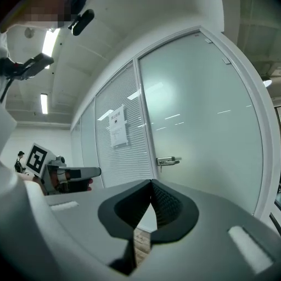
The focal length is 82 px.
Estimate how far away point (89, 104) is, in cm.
153.3
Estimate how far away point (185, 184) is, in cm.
62.4
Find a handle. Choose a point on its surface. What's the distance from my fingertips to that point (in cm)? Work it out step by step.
Where the fingertips would meet: pixel (146, 177), depth ≈ 10.7 cm
Handle: pixel (168, 162), depth ≈ 68.3 cm
Ahead = object depth − fingertip depth = 68.3 − 10.7 = 57.6 cm
Right of the fingertips ≈ 15.5 cm
Down from the fingertips ≈ 14.7 cm
Total distance = √(ahead² + right² + down²) = √(57.6² + 15.5² + 14.7²) = 61.4 cm
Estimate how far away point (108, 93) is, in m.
1.12
